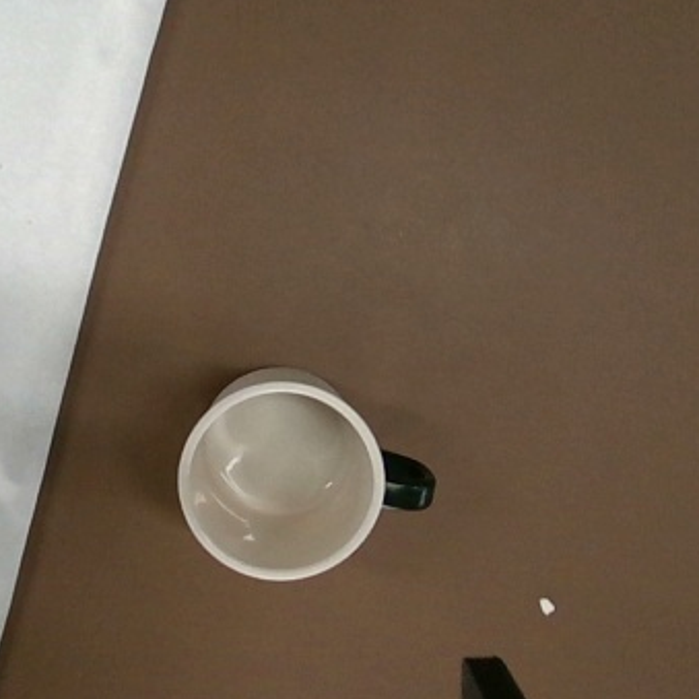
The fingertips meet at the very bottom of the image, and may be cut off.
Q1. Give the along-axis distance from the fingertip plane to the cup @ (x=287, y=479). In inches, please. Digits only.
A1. 11.2

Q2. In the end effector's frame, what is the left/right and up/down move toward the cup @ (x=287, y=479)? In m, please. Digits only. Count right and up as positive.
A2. [+0.017, -0.029]

